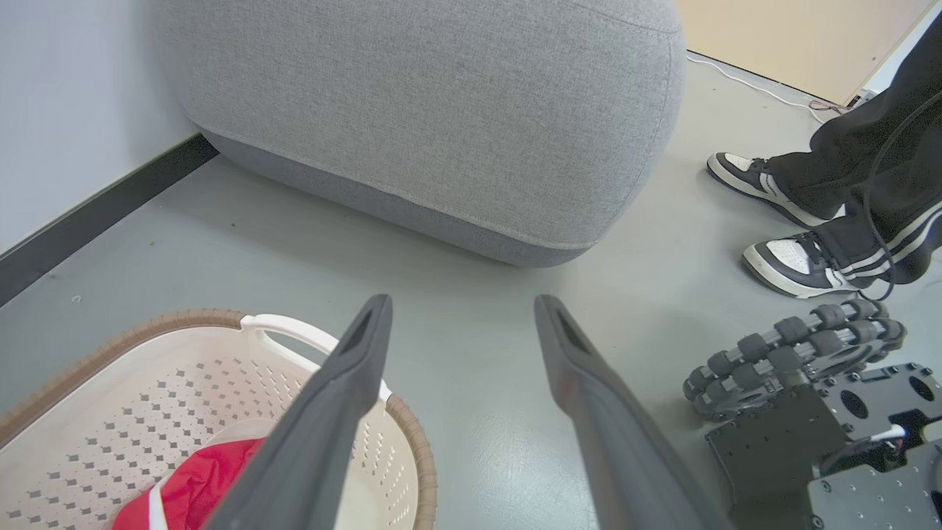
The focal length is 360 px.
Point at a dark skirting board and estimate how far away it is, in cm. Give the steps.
Pixel: (96, 213)
Opposite edges: (87, 198), (108, 228)
Span in pixels = √((108 − 87)² + (228 − 198)²) = 37 px
Actual span ≈ 4.2 cm
Depth = focal length × actual span ÷ span in pixels = 360 × 4.2 ÷ 37 = 40.9 cm
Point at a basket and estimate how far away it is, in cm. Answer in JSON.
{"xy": [220, 321], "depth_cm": 23.2}
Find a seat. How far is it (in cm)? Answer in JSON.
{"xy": [441, 111], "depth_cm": 32.4}
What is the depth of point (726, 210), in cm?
75.8
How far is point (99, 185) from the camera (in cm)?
42.8
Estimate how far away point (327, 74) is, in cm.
33.3
